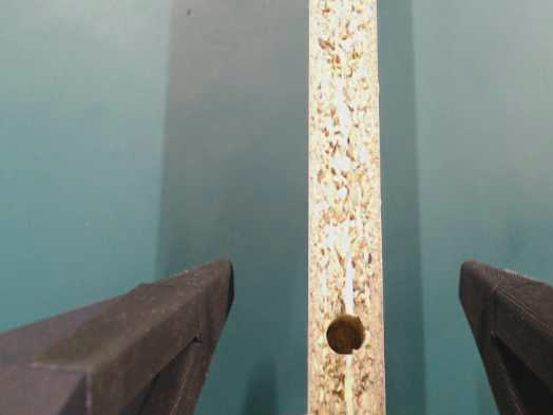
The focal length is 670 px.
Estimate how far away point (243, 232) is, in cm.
18.9
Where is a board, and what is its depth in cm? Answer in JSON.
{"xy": [346, 158], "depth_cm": 13.9}
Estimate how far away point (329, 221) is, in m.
0.135
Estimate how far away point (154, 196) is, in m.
0.190
